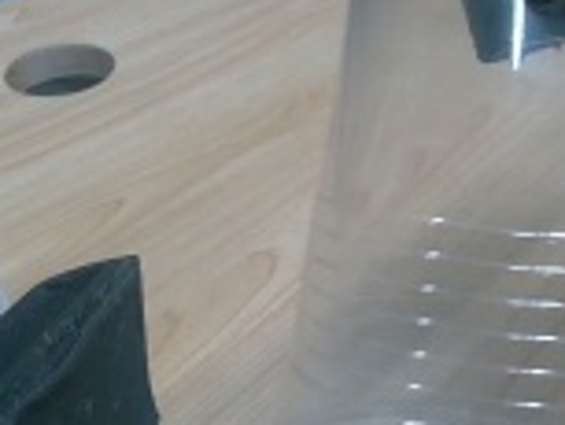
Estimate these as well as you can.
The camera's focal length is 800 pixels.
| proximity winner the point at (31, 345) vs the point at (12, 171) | point at (31, 345) |
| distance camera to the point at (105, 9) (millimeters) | 445 |
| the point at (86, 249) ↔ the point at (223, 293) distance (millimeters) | 55 |
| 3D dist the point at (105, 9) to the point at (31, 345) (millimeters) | 391 |
